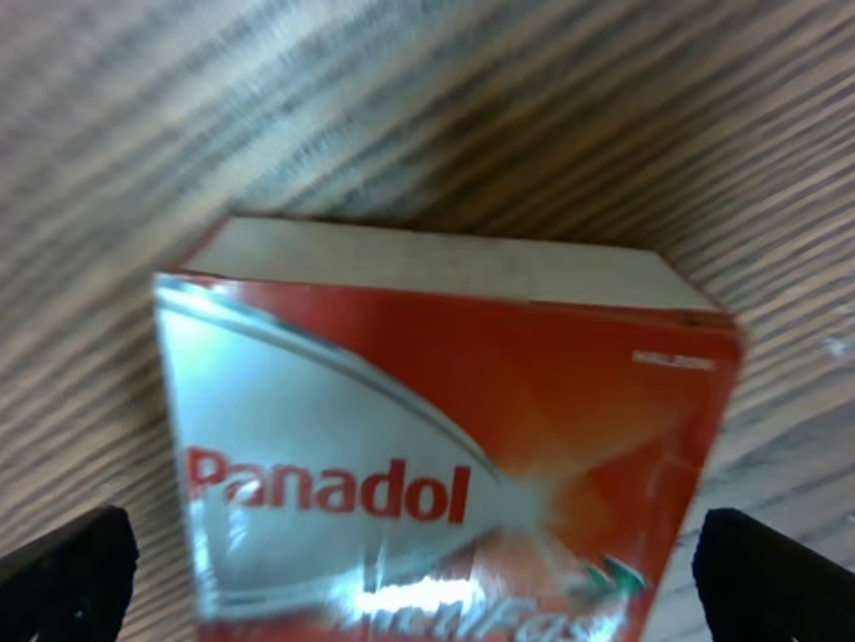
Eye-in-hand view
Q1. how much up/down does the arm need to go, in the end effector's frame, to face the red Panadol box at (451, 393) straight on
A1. Nudge it 1.3 inches up.

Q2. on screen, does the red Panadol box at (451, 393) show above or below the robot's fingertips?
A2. In the shot, the red Panadol box at (451, 393) is above the robot's fingertips.

